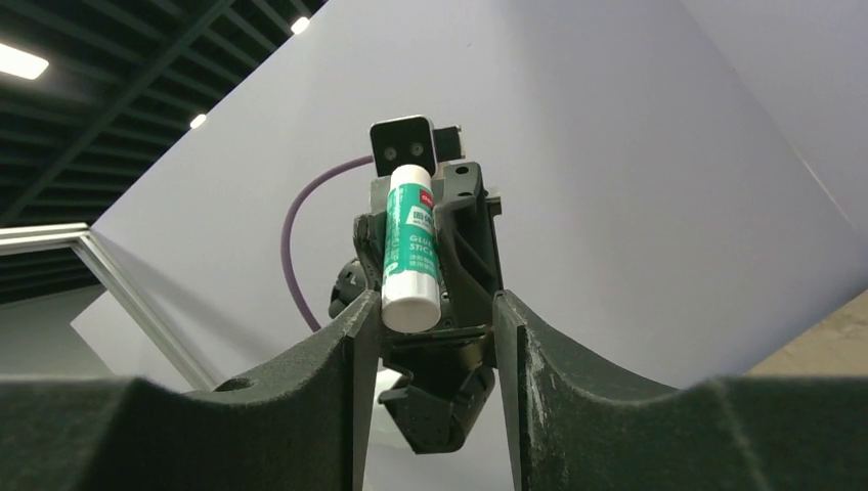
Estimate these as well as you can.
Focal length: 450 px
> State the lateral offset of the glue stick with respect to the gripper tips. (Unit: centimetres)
0.8 left
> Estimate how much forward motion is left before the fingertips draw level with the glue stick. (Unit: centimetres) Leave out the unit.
1.4
